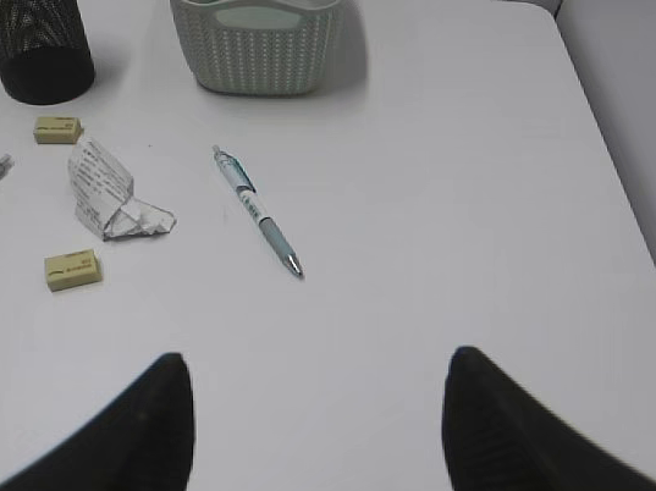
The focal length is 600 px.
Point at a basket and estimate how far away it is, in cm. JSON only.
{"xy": [254, 48], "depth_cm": 49.2}
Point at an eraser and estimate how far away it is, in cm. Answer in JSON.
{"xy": [75, 269], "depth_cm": 40.0}
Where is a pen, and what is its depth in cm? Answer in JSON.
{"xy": [230, 165], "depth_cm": 47.9}
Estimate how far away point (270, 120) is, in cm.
52.4
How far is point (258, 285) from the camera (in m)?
0.42
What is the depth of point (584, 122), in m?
0.55
